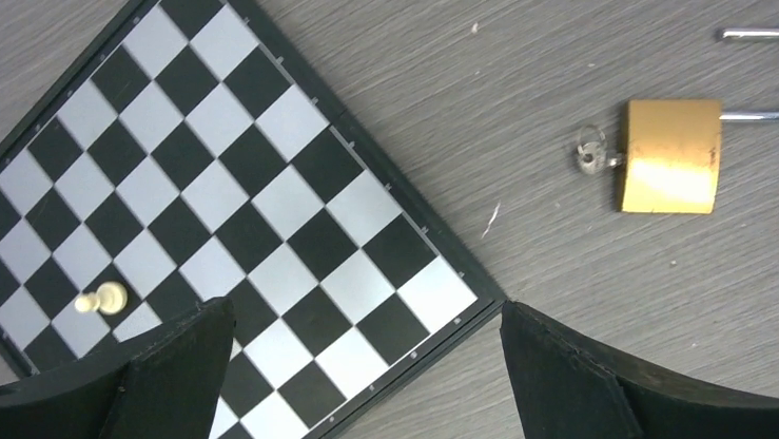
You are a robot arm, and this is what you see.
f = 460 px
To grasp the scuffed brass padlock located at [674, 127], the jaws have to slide right.
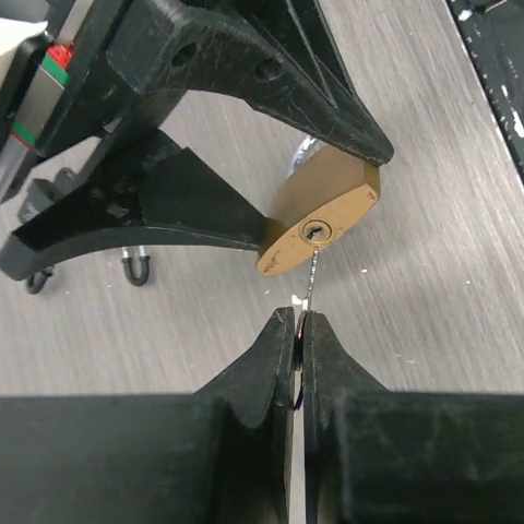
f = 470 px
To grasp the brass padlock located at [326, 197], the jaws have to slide right.
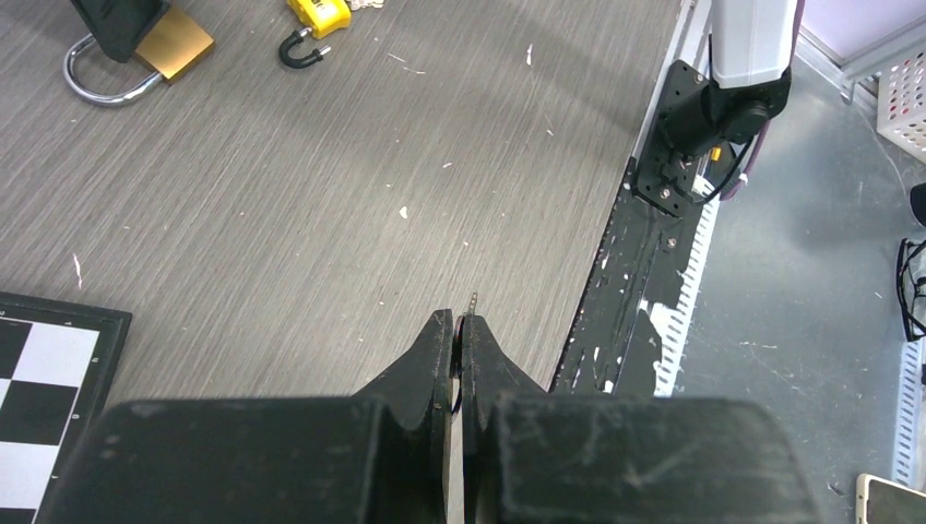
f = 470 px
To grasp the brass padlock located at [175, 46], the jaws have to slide left.
